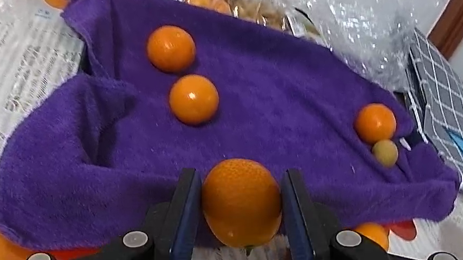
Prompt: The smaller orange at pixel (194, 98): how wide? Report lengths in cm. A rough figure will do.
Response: From the image, the width of the smaller orange at pixel (194, 98) is estimated at 3 cm.

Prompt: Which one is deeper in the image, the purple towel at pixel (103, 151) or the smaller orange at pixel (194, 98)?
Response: Of the two, the smaller orange at pixel (194, 98) and the purple towel at pixel (103, 151), the farther is the smaller orange.

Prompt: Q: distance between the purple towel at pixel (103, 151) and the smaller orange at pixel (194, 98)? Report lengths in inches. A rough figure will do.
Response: The direct distance between the purple towel at pixel (103, 151) and the smaller orange at pixel (194, 98) works out to 3 in.

